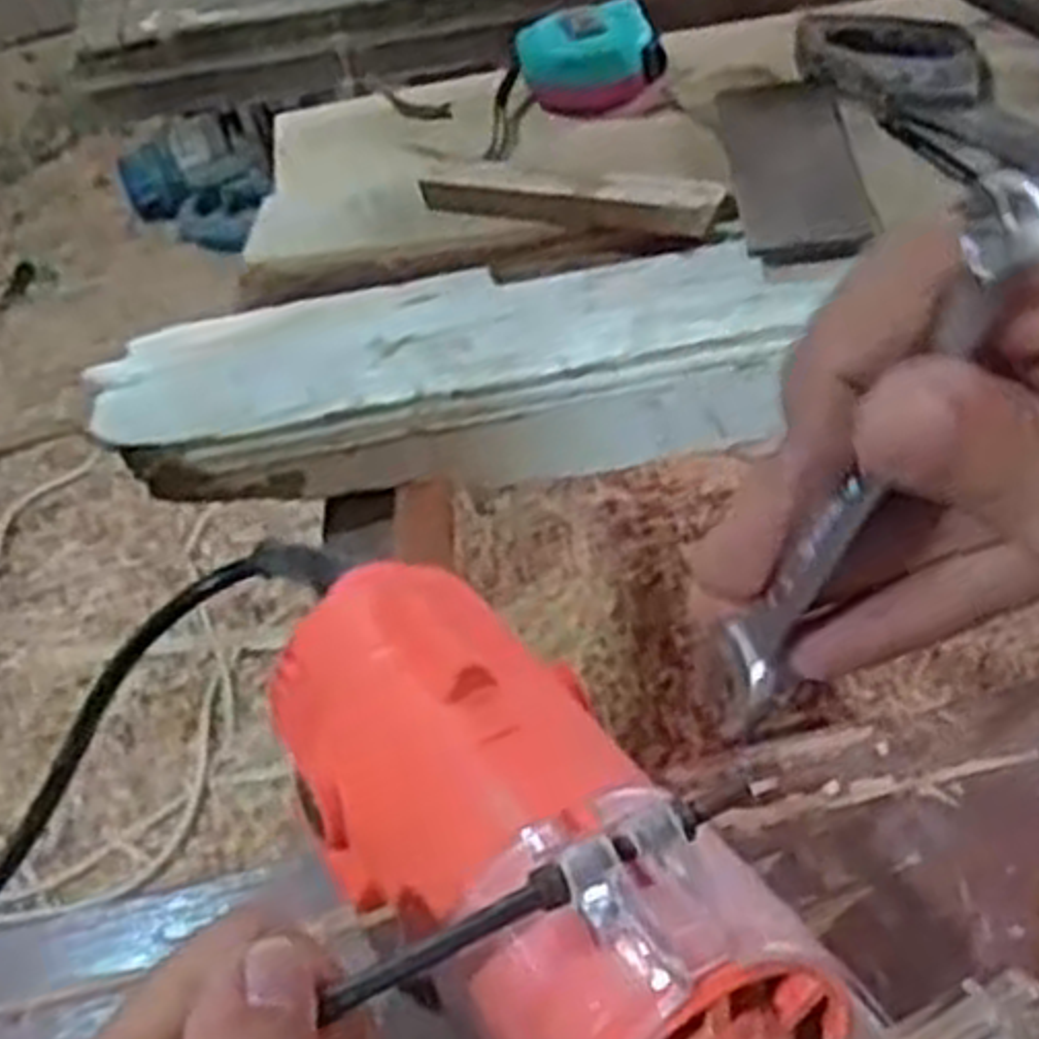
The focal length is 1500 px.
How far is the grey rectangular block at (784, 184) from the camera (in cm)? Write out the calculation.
Endpoints: (771, 82), (821, 261)
Real span ≈ 9.6 cm
Span in the image = √((821 - 771)² + (261 - 82)²) = 186 px
Distance from the camera = focal length · real span / span in the image = 1500 · 9.6 / 186 = 77.4 cm
